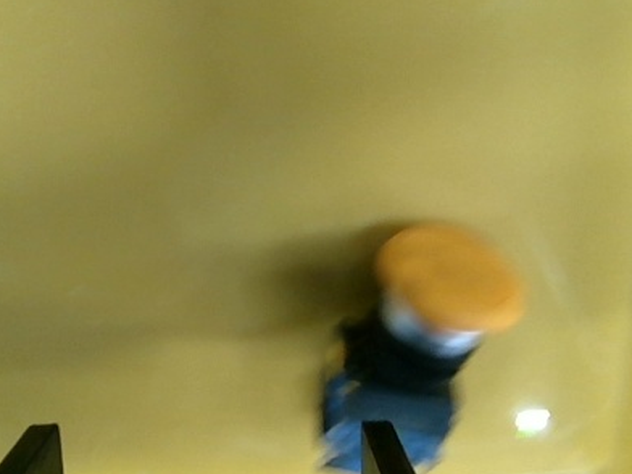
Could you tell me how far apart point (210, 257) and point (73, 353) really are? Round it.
7 cm
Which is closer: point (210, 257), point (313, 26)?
Point (313, 26)
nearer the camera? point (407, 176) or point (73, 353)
Point (407, 176)
